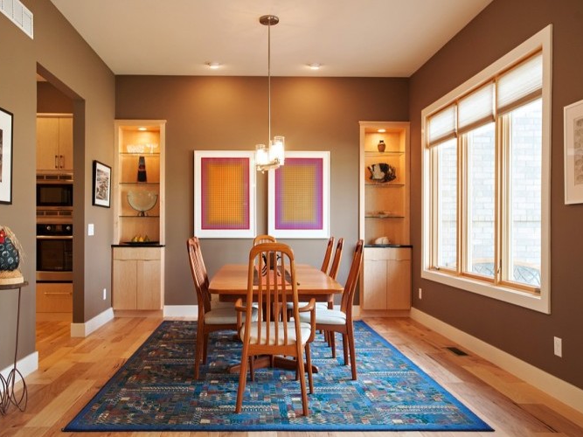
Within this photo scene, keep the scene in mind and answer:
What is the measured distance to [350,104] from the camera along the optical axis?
577cm

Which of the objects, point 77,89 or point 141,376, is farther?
point 77,89

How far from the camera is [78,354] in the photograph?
3.84m

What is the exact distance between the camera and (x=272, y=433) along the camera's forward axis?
2406 mm

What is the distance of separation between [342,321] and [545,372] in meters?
1.43

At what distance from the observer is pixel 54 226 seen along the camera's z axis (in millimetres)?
5016

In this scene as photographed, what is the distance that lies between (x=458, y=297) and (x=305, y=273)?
1.64 m

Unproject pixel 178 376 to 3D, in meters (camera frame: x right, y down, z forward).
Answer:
(-0.85, 1.19, 3.28)

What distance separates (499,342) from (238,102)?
3996 mm

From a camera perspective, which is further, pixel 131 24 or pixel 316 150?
pixel 316 150

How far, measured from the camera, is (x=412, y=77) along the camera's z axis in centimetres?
571

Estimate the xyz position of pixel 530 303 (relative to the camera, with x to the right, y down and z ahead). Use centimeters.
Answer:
(172, 61, 325)

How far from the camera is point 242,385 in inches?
104

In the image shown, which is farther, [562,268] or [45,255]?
[45,255]

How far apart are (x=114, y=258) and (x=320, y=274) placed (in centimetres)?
297

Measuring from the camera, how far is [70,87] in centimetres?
411

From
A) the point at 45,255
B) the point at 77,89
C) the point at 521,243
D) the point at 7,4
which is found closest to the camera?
the point at 7,4

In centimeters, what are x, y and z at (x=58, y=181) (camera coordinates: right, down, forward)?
(-279, -44, 512)

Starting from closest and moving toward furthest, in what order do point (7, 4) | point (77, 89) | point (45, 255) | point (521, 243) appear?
point (7, 4), point (521, 243), point (77, 89), point (45, 255)

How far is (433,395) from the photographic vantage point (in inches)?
118

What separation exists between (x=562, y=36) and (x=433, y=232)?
2596 millimetres

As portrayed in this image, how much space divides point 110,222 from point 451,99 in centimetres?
414

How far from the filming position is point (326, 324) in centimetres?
321
